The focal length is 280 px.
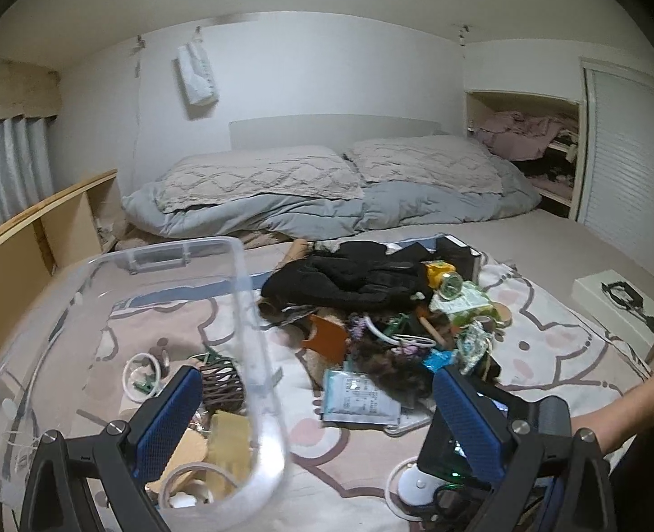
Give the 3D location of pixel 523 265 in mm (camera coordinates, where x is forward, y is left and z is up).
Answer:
(645, -556, 15)

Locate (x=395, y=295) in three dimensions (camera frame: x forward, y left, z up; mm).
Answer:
(352, -89, -38)

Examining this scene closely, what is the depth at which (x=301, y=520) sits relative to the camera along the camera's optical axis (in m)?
0.190

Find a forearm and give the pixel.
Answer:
[611, 427]

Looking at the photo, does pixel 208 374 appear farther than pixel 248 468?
Yes

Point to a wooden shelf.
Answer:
(25,251)

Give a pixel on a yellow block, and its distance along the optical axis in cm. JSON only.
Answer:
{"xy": [228, 445], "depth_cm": 24.0}

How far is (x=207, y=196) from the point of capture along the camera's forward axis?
2.476ft

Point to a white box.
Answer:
(616, 309)

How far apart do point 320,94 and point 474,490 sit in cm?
135.4

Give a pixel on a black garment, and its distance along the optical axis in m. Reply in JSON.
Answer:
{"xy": [354, 278], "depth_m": 0.375}

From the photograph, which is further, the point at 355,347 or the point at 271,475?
the point at 355,347

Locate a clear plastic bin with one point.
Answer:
(246, 296)

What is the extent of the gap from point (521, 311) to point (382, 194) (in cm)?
58.5

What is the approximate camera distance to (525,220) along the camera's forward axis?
38.03 inches

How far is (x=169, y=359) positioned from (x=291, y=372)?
0.211 metres

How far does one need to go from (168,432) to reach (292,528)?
0.229 metres

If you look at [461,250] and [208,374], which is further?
[461,250]

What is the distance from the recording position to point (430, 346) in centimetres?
30.4

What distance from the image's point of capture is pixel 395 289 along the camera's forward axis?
35.9 cm

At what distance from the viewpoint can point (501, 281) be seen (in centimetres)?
55.1

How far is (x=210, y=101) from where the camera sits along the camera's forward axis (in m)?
0.921

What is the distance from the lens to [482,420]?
0.219 feet
